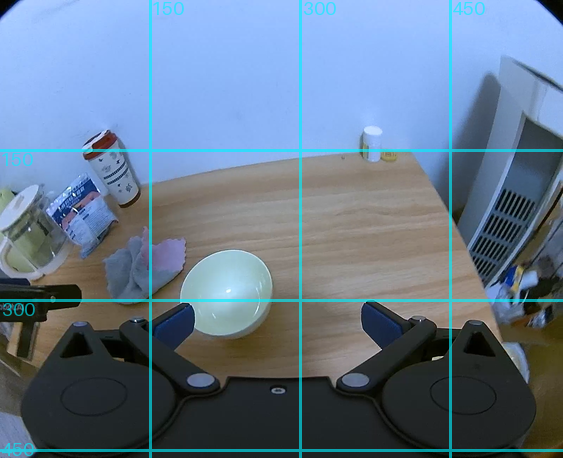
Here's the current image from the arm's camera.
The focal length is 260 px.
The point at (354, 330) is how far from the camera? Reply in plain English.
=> The image puts the point at (354, 330) at a depth of 30.2 cm.
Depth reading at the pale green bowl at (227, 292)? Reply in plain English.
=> The camera is separated from the pale green bowl at (227, 292) by 33.5 cm.
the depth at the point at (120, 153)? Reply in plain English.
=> In this image, the depth of the point at (120, 153) is roughly 45.8 cm.
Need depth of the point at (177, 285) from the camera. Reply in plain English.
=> In camera coordinates, the point at (177, 285) has a depth of 38.0 cm.
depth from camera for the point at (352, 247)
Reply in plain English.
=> In camera coordinates, the point at (352, 247) has a depth of 38.3 cm.
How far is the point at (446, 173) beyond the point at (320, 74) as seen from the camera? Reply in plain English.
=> Measured from the camera, the point at (446, 173) sits behind the point at (320, 74) by 13.6 cm.
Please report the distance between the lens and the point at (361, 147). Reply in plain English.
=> The z-distance from the camera to the point at (361, 147) is 50.2 cm.
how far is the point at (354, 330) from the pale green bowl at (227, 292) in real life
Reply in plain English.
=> Going straight from the pale green bowl at (227, 292) to the point at (354, 330) covers 16.9 cm.
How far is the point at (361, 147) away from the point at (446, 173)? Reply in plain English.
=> The distance from the point at (361, 147) to the point at (446, 173) is 23.3 cm.
